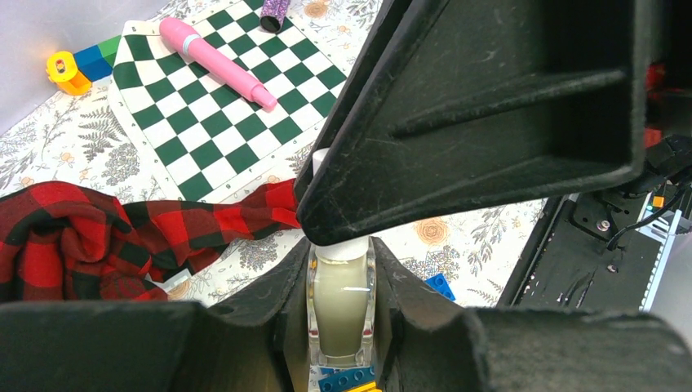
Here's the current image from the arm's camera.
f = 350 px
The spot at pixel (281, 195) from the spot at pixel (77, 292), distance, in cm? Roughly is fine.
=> 22 centimetres
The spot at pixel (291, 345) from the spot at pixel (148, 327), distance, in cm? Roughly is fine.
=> 5 centimetres
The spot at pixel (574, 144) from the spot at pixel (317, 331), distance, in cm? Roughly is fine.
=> 8 centimetres
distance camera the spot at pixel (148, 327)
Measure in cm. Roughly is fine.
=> 3 centimetres
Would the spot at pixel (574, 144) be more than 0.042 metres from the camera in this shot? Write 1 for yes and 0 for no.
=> 1
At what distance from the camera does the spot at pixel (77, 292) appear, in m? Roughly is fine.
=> 0.33 metres
